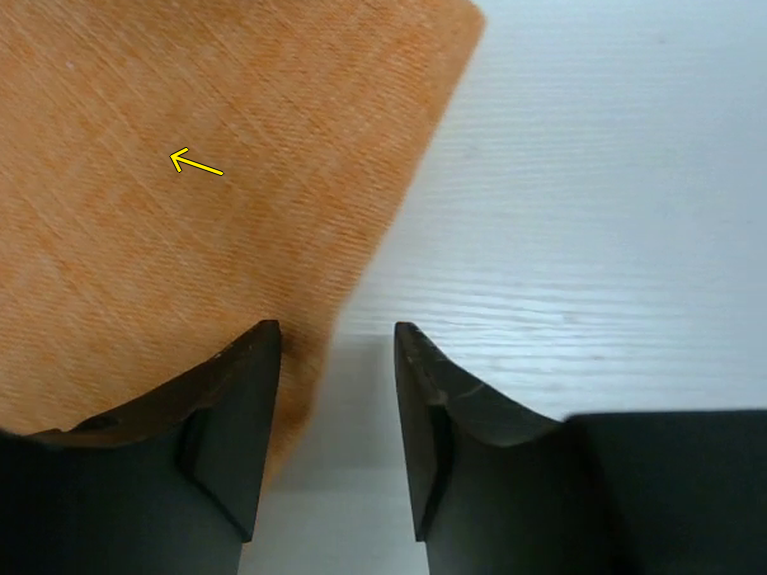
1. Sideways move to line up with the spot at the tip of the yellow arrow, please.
The left-right offset of the spot at the tip of the yellow arrow with respect to the end effector is 59 mm left.
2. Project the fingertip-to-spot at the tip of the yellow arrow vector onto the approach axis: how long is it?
The spot at the tip of the yellow arrow lies ahead of the gripper tips, along the gripper axis, by 55 mm.
